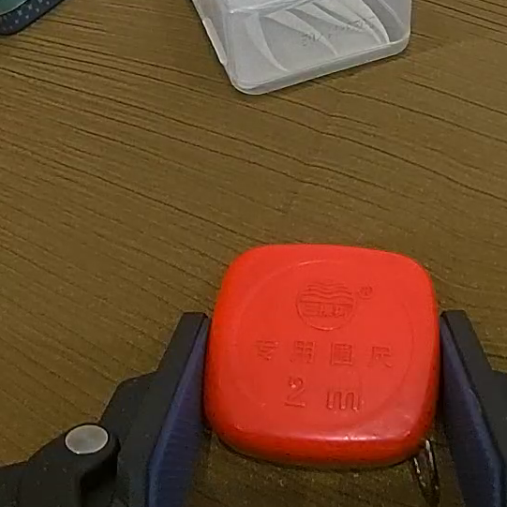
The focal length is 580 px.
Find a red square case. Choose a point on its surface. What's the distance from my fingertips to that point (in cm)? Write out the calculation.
Where the fingertips would meet: at (331, 344), depth ≈ 12.9 cm
Red square case: at (324, 347), depth ≈ 10.9 cm
Ahead = object depth − fingertip depth = 10.9 − 12.9 = -2.0 cm
Right of the fingertips ≈ -0.2 cm
Down from the fingertips ≈ -0.5 cm
Total distance = √(ahead² + right² + down²) = √((-2.0)² + (-0.2)² + (-0.5)²) = 2.1 cm
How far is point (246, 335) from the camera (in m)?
0.111
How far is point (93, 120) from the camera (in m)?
0.175
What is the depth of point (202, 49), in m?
0.194
